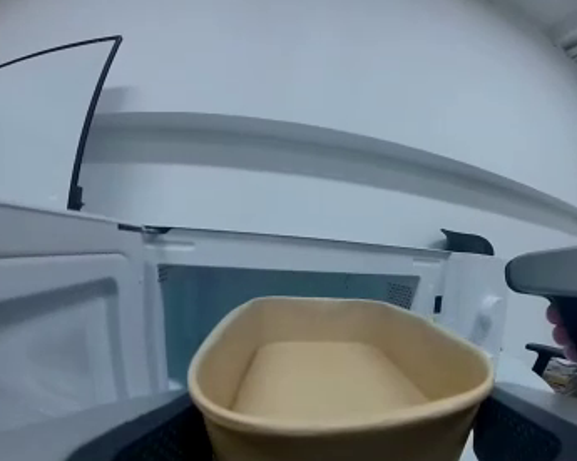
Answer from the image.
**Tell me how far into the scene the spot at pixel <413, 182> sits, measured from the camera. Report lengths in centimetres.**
About 110.6 centimetres

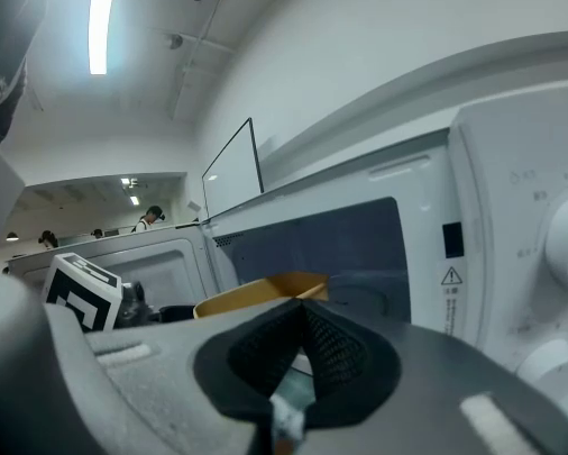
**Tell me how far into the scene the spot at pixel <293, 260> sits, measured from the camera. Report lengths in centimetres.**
About 46.4 centimetres

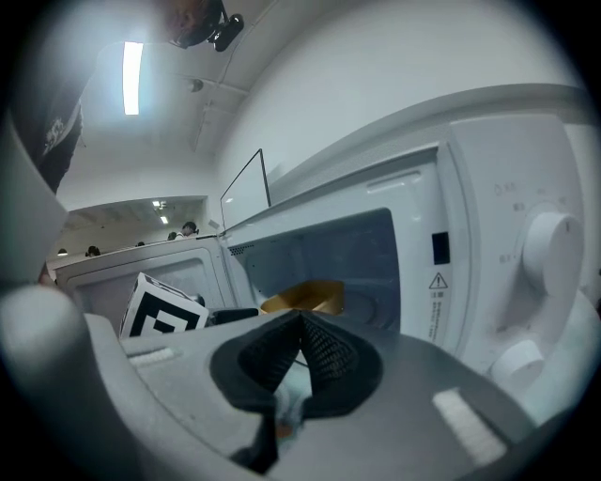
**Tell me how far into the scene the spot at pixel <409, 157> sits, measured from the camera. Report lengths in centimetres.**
About 7.8 centimetres

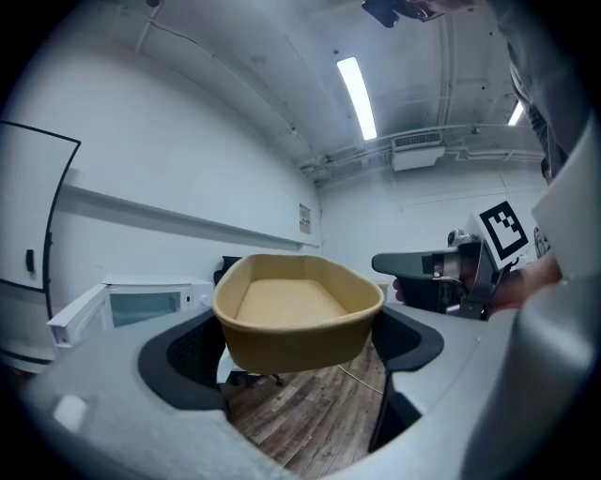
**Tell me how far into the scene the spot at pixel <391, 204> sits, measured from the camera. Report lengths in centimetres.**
About 250.2 centimetres

